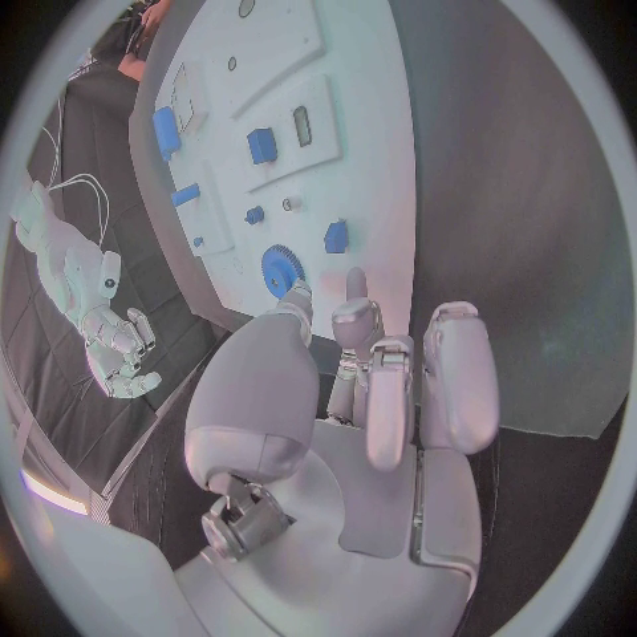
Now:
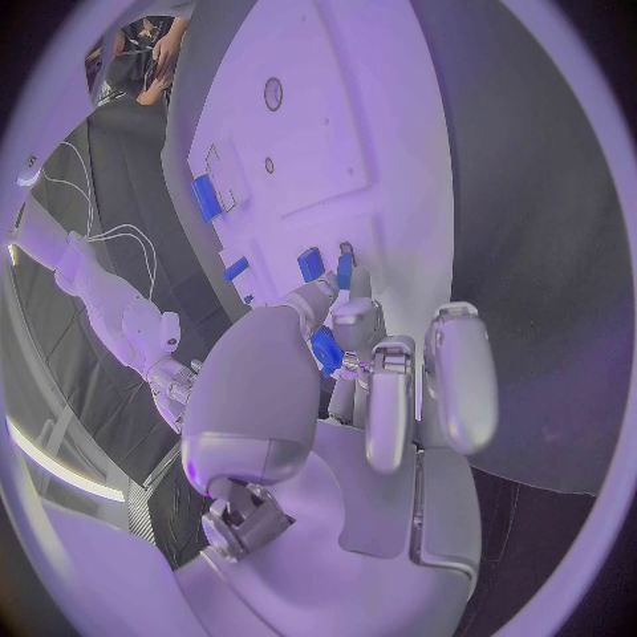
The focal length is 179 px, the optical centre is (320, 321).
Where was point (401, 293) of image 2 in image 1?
[358, 157]
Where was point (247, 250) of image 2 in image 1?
[199, 171]
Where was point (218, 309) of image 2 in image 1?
[176, 296]
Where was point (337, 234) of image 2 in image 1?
[290, 105]
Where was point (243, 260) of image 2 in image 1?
[194, 187]
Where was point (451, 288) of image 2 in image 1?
[412, 139]
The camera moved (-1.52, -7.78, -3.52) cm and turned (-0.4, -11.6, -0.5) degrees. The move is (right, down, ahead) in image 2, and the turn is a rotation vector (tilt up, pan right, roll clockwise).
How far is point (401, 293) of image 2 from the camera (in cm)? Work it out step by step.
Same point in image 1: (358, 157)
Lens distortion: too large to triangulate
Estimated depth ≈ 13.3 cm
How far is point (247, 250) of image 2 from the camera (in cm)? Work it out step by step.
Same point in image 1: (199, 171)
Lens distortion: too large to triangulate
Estimated depth ≈ 23.8 cm
